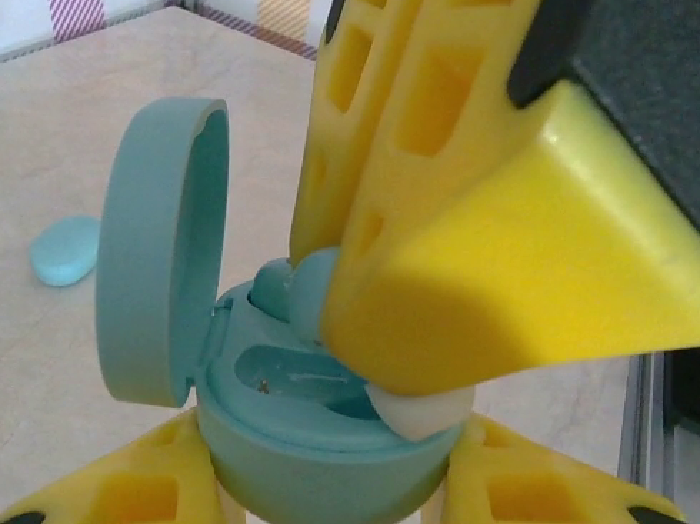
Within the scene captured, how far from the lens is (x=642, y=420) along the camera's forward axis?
1.389 feet

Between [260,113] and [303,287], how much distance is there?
1.969 ft

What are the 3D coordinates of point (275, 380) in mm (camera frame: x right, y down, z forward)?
(-10, 16, 77)

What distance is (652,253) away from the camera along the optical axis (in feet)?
0.135

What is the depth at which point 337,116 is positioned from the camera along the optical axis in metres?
0.070

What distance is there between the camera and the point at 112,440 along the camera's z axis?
32.8cm

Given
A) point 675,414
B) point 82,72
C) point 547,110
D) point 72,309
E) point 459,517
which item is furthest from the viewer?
point 82,72

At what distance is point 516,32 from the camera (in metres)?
0.041

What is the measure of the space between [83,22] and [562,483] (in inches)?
32.19

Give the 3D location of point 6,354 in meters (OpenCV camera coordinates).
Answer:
(-0.221, 0.060, 0.352)

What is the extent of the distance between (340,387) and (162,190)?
0.034 metres

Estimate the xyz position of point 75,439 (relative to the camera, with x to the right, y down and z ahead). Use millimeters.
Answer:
(-160, 103, 323)

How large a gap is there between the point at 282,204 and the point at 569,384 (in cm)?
28.6

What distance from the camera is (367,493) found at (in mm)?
72

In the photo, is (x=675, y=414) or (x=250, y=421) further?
(x=675, y=414)

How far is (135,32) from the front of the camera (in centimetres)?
72.6

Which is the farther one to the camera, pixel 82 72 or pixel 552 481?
pixel 82 72

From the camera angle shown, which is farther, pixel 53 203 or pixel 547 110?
pixel 53 203

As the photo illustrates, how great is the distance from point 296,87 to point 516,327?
0.691 meters

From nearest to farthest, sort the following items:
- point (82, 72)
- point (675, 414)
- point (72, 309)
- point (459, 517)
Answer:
point (459, 517), point (72, 309), point (675, 414), point (82, 72)

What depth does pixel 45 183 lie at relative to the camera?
476 millimetres

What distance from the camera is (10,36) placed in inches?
24.47

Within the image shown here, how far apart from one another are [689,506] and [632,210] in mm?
428
